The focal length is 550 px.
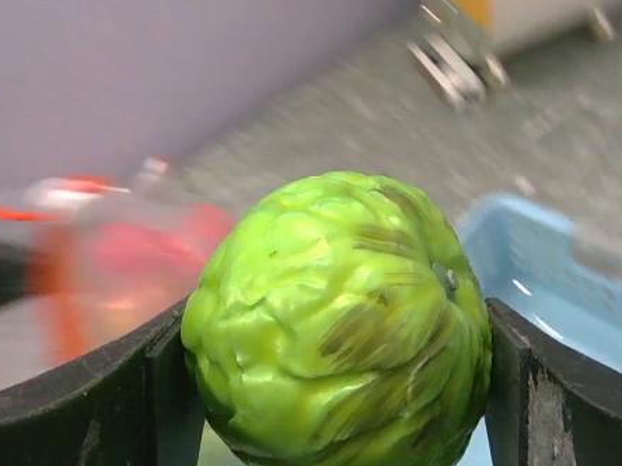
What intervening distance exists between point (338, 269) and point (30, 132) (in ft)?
1.964

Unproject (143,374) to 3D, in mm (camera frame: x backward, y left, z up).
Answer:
(-102, 30, -25)

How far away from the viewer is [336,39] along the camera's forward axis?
0.720 meters

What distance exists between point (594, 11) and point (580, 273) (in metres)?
0.316

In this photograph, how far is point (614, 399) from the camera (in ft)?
0.236

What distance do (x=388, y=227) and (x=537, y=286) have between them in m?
0.339

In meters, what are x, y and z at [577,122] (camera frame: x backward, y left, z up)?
(-0.506, -0.257, 0.107)

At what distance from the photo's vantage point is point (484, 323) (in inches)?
4.75

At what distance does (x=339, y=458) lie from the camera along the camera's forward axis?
0.326 ft

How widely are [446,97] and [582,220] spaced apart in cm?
20.5

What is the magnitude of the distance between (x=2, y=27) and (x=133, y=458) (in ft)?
1.855

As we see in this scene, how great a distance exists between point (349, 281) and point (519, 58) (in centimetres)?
57.5

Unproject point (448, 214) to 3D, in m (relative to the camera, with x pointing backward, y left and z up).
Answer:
(-0.494, -0.126, 0.017)

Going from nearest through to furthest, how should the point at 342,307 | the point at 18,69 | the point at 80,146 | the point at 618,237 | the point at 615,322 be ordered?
the point at 342,307 → the point at 615,322 → the point at 618,237 → the point at 18,69 → the point at 80,146

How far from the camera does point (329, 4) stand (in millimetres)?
688

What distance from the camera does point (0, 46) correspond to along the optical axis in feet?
1.819

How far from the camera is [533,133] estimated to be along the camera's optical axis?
1.698 feet

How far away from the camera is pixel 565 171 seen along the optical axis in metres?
0.477

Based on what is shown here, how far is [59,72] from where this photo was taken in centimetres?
59.0

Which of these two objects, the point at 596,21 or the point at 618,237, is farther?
the point at 596,21

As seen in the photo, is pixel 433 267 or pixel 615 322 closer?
pixel 433 267

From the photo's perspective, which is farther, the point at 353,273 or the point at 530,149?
the point at 530,149

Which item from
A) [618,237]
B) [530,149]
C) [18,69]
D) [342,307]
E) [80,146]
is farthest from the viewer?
[80,146]
